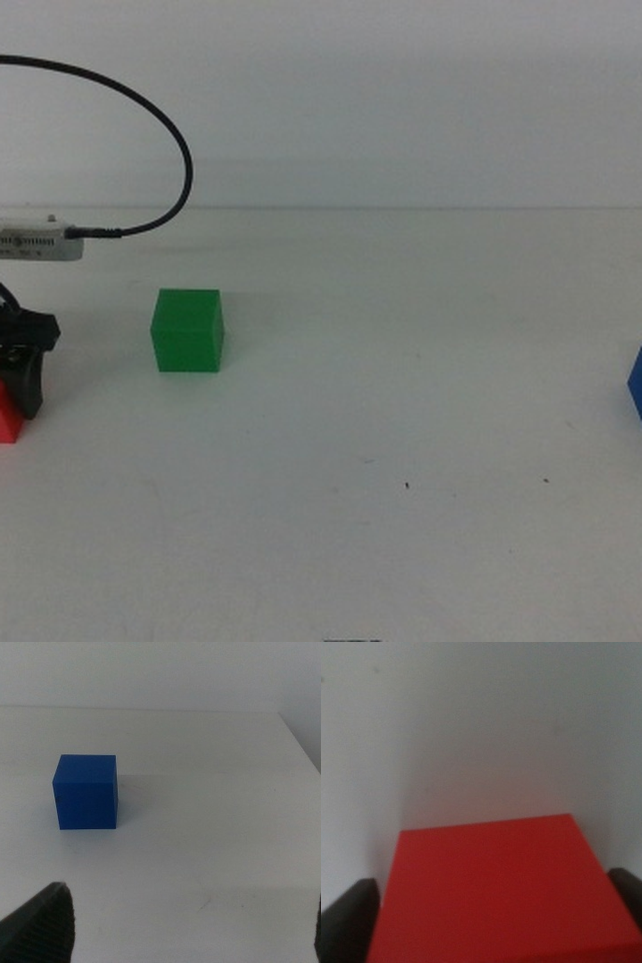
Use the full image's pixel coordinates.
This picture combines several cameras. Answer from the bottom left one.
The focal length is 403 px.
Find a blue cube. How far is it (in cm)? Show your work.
Position in the image: (87, 791)
Edges: (85, 755), (85, 828)
Apparent size = 828 - 755 = 73 px
True size ≈ 7.0 cm
Distance from the camera = focal length · true size / apparent size = 403 · 7.0 / 73 = 38.6 cm
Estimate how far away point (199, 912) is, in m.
0.304
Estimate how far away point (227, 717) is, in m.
0.640
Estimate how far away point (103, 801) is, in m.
0.365
